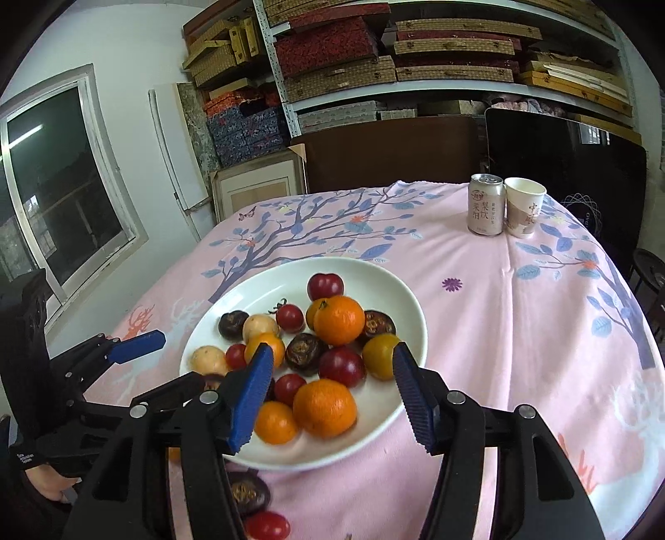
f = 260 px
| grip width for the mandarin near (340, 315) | 4.1 cm |
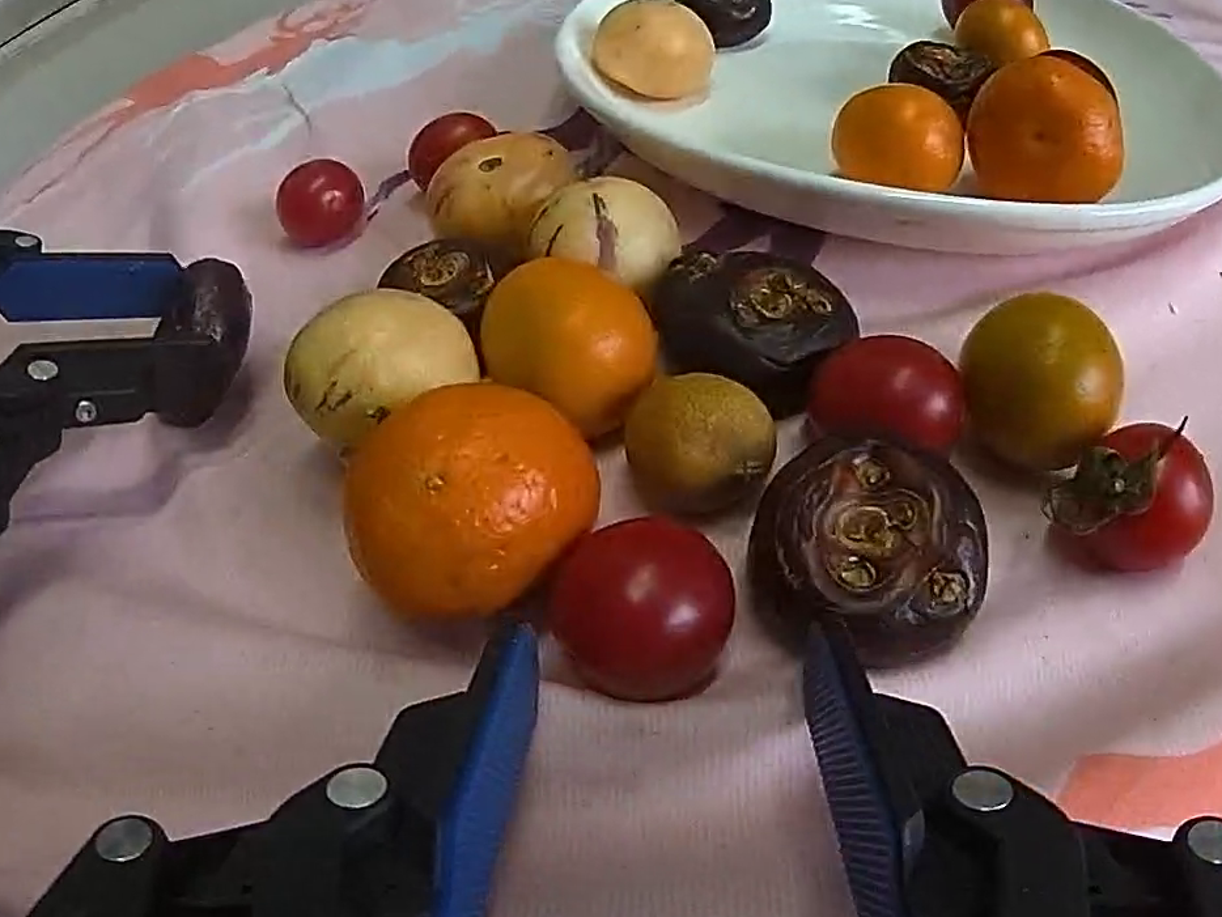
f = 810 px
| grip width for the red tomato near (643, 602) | 2.9 cm |
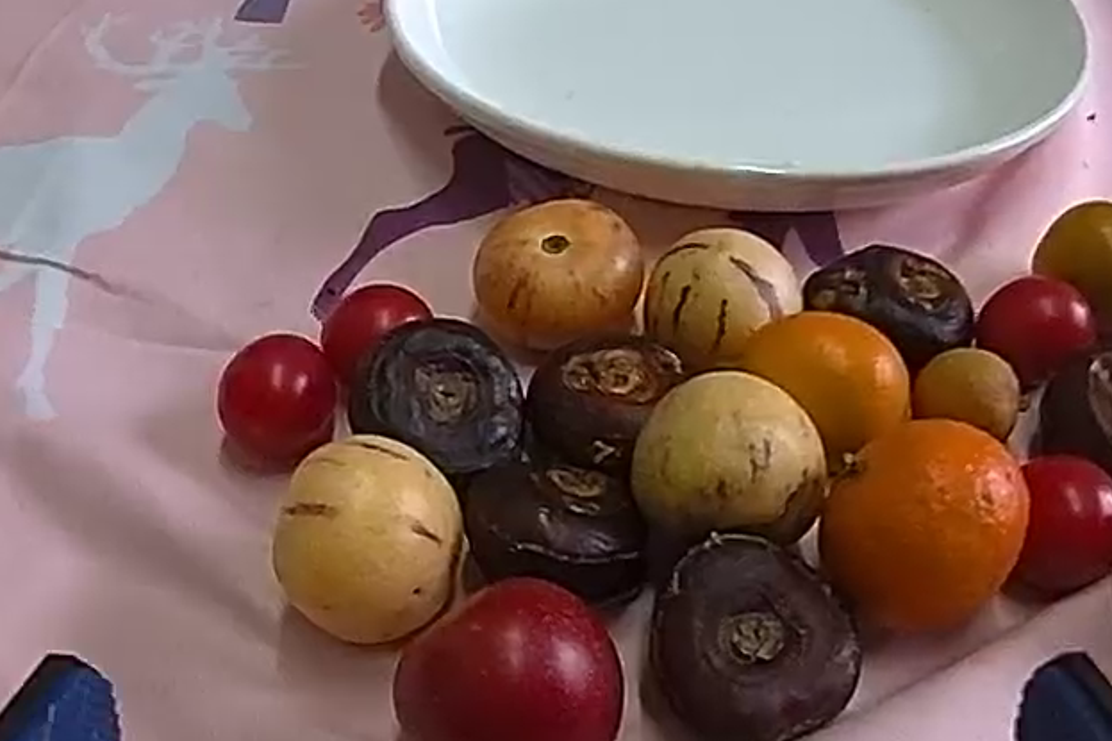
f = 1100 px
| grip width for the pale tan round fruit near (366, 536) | 3.7 cm |
